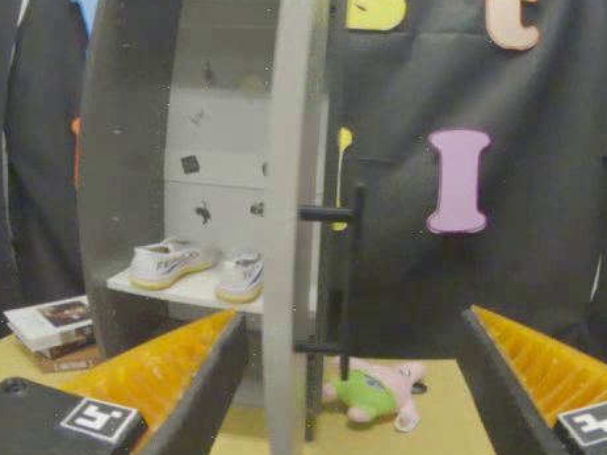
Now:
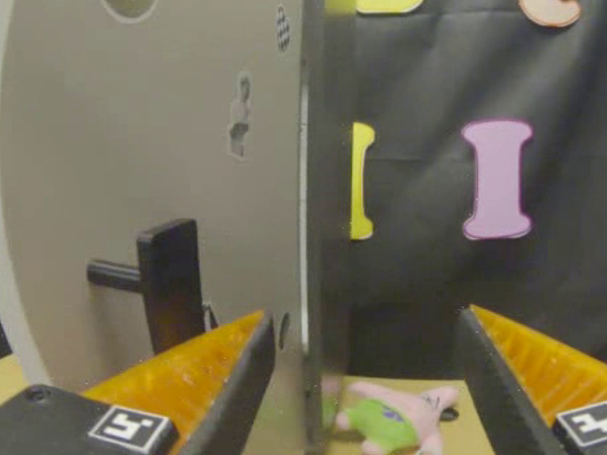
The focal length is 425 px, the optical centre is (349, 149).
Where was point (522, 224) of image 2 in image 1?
[478, 221]
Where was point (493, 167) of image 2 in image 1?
[455, 170]
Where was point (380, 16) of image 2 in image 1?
[363, 32]
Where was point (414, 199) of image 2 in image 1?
[385, 196]
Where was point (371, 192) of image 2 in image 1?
[347, 189]
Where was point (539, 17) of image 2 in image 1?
[502, 41]
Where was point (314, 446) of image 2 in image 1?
[311, 415]
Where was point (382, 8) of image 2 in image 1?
[366, 25]
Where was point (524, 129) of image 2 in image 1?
[484, 138]
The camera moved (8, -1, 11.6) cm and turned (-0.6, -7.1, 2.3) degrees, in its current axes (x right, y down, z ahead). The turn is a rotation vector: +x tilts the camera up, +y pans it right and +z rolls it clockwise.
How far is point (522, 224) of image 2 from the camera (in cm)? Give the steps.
Match in image 1: (478, 221)
Lens distortion: too large to triangulate
Depth ≈ 87.0 cm
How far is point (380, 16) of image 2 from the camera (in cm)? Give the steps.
Match in image 1: (363, 32)
Lens distortion: too large to triangulate
Depth ≈ 95.3 cm
